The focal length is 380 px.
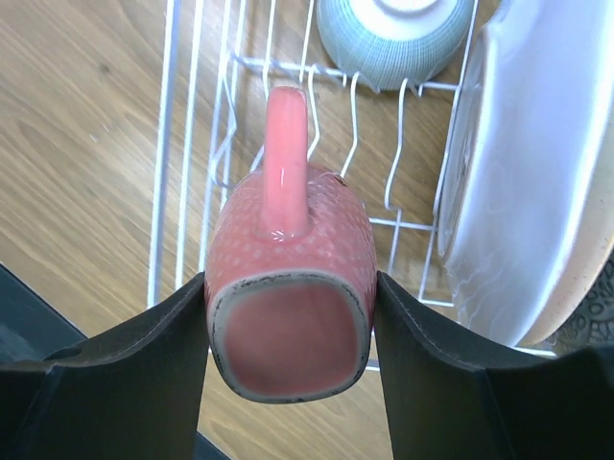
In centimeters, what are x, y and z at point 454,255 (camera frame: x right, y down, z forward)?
(6.3, 1.0, 16.4)

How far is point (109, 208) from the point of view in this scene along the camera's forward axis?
32.5 cm

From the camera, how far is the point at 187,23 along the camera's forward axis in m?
0.299

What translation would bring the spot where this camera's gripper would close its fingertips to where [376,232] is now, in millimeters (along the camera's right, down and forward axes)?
(64, -19, 178)

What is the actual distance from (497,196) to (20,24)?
375 mm

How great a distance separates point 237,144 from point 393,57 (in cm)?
14.0

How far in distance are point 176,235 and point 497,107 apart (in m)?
0.270

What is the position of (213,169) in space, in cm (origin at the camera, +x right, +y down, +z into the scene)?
(-8.1, -5.3, 31.7)

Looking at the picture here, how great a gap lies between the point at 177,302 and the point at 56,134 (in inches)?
11.35

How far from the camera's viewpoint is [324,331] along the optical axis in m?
0.098

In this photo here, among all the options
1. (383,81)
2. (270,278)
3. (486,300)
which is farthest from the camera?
(383,81)

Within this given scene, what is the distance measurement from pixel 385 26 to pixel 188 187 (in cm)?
19.7

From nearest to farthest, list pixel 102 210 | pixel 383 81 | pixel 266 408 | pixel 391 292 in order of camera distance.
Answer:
pixel 391 292, pixel 383 81, pixel 102 210, pixel 266 408

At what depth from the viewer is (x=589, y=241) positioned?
0.429 feet

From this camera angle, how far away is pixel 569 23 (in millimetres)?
118

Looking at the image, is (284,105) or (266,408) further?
(266,408)

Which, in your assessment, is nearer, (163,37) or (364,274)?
(364,274)

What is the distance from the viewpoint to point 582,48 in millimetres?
110

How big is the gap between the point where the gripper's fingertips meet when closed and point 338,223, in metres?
0.045

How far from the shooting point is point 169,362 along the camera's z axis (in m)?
0.096

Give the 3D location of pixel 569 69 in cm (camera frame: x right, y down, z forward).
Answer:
(7.9, -5.0, 11.3)

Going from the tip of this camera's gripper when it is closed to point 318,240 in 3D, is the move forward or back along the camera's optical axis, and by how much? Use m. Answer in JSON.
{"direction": "back", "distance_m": 0.046}

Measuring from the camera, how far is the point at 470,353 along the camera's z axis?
2.75 inches

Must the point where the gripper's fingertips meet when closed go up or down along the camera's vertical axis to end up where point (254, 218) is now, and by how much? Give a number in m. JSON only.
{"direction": "up", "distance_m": 0.023}

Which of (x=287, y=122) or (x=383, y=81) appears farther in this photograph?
(x=383, y=81)

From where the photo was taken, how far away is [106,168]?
319 millimetres

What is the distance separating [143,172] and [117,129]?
41mm
